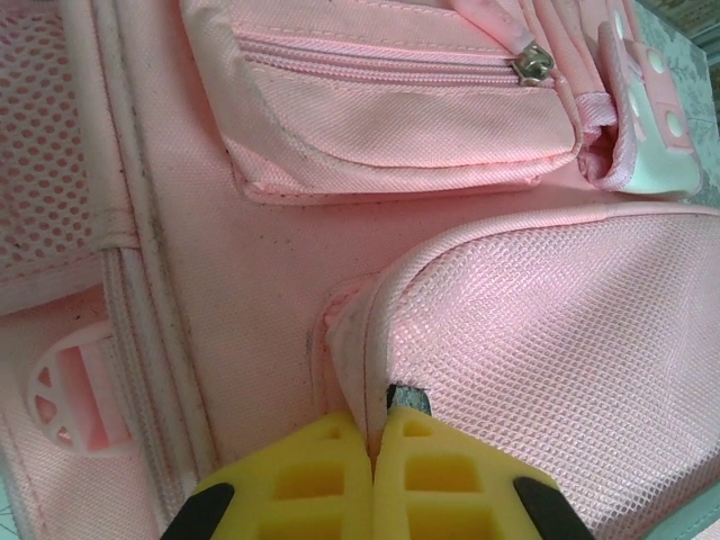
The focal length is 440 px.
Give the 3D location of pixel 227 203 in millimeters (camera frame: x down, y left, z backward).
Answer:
(-16, 32, -102)

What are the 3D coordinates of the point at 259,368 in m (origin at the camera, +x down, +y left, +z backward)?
(0.022, 0.023, -0.098)

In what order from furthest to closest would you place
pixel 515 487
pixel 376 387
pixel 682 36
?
pixel 682 36, pixel 376 387, pixel 515 487

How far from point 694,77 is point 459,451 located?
72.1cm

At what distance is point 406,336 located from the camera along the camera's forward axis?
0.09 metres

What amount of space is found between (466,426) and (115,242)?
0.09m

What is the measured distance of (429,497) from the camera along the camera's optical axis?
0.06 metres

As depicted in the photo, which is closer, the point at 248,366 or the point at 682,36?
the point at 248,366

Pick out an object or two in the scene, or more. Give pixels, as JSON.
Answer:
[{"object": "metal slider", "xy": [532, 62]}, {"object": "mesh-textured panel", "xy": [563, 338]}, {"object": "zipped pocket", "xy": [394, 123]}, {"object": "white plastic buckle", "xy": [658, 135]}]

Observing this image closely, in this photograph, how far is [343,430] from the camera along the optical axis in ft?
0.26

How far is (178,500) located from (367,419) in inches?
1.83

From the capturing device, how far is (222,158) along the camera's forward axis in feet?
0.34

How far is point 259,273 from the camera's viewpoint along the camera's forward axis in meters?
0.10

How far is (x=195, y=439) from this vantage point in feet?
0.31

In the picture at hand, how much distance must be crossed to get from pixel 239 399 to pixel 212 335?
1.5cm

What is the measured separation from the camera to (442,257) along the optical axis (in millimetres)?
93

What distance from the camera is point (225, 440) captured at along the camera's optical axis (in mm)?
96

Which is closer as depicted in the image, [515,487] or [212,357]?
[515,487]
